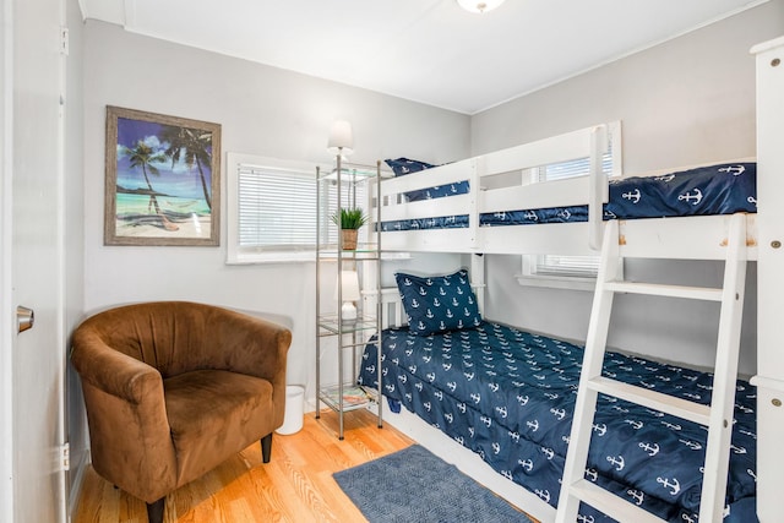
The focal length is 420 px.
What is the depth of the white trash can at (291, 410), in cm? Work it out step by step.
Edges: (299, 385), (287, 435)
Real size ≈ 32.9 cm
Apparent size = √((299 - 287)² + (435 - 385)²) = 51 px
Depth = focal length · real size / apparent size = 420 · 32.9 / 51 = 270.9 cm
